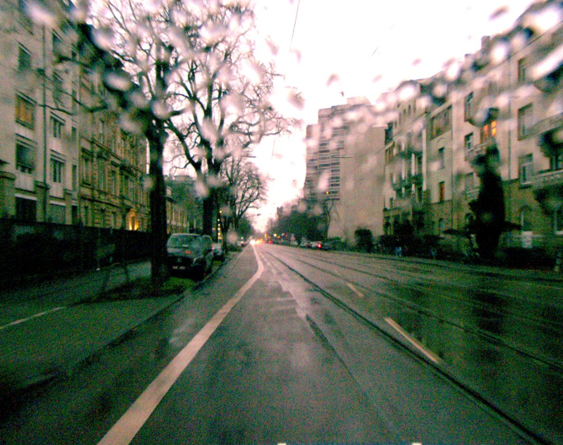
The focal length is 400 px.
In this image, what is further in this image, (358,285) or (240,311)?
(358,285)

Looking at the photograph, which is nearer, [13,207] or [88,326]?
[88,326]

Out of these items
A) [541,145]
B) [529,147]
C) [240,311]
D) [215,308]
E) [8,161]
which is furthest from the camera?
[529,147]

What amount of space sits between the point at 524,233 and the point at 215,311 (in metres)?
27.0

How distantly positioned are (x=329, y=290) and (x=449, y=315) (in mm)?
4797

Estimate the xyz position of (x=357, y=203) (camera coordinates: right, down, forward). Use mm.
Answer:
(14825, -3540, 78253)

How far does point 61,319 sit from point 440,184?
1558 inches

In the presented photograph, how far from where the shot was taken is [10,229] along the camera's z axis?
459 inches

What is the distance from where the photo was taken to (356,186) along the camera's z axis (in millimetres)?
78366

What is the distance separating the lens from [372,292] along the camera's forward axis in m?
11.9

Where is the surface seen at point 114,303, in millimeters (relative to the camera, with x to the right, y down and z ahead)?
(-4196, 2043, 9957)

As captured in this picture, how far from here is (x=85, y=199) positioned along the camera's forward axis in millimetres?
30807

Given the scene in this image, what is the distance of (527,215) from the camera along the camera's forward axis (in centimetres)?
2878

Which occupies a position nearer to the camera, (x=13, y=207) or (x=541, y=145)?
(x=13, y=207)

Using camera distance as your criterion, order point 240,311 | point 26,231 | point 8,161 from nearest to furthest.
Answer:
point 240,311
point 26,231
point 8,161

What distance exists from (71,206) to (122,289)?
19.3 meters

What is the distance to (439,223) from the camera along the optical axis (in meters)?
41.3

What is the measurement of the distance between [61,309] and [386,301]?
7.88 metres

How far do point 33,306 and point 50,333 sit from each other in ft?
9.94

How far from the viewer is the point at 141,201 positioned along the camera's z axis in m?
45.5

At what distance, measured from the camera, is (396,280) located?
15320 mm

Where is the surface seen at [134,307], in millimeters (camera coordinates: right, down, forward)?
(-3598, 2095, 9692)

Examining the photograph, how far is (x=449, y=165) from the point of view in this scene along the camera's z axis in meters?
39.2
